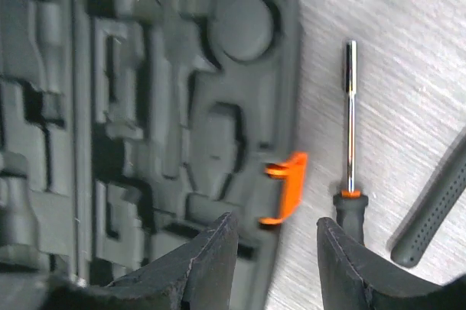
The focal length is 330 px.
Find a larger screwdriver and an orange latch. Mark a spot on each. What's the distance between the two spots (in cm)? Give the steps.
Larger screwdriver: pixel (414, 240), depth ~ 23.7 cm
Orange latch: pixel (288, 171), depth ~ 22.1 cm
Offset across the image ~ 10.3 cm
Depth offset = 23.7 - 22.1 = 1.6 cm
Distance = sqrt(offset across the image**2 + depth offset**2) = sqrt(10.3**2 + 1.6**2) = 10.4 cm
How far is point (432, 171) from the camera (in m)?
0.238
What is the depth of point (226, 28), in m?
0.207
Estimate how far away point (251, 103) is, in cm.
21.5
